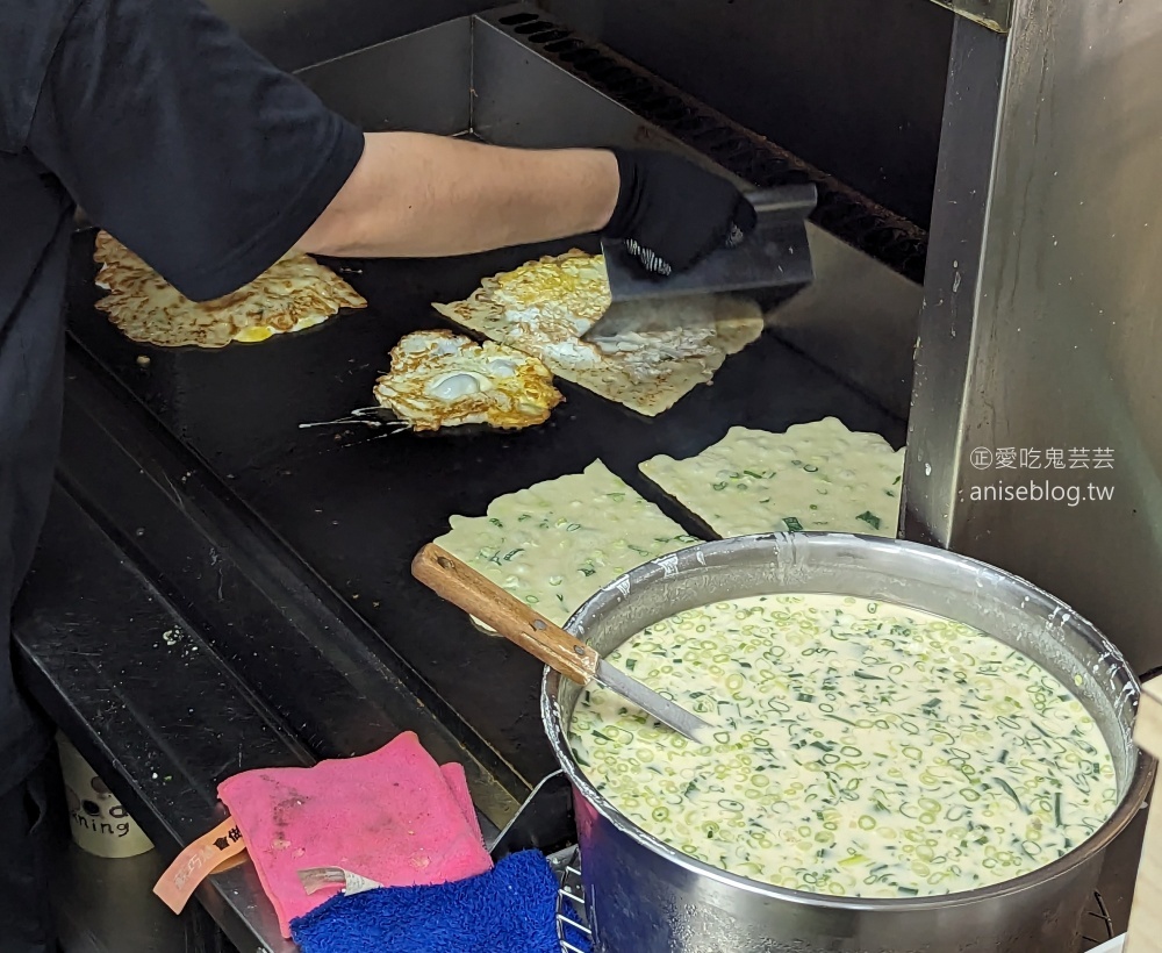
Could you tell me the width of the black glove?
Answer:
My estimate is 0.1 metres.
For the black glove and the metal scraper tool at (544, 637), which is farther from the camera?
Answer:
The farther one is the black glove.
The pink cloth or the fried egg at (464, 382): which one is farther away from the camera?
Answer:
The fried egg sits farther back.
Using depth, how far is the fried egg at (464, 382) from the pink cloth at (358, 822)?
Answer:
I'd say 0.5 metres.
